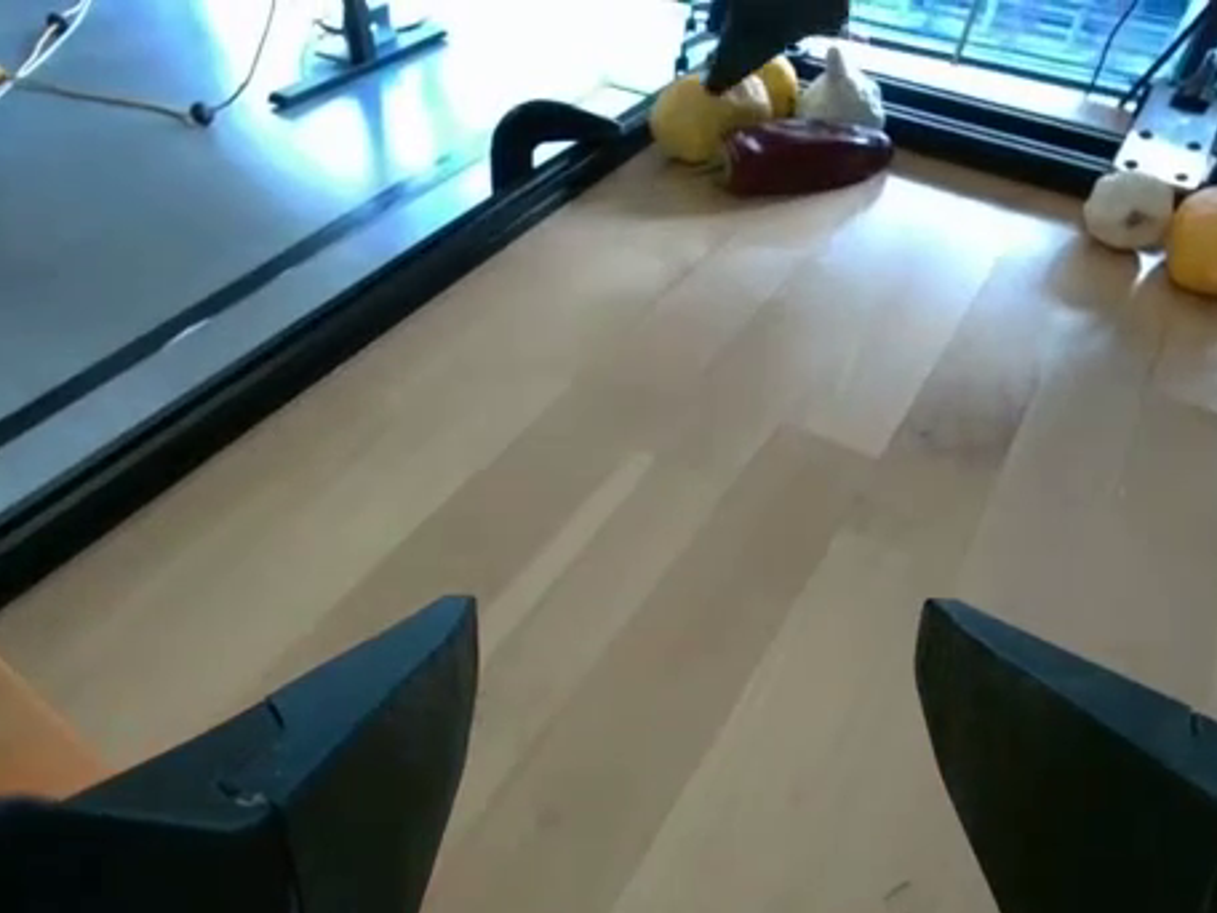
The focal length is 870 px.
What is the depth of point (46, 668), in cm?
29.4
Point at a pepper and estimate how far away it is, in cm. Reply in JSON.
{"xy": [788, 156], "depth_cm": 53.4}
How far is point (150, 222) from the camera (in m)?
2.081
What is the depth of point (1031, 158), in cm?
56.0
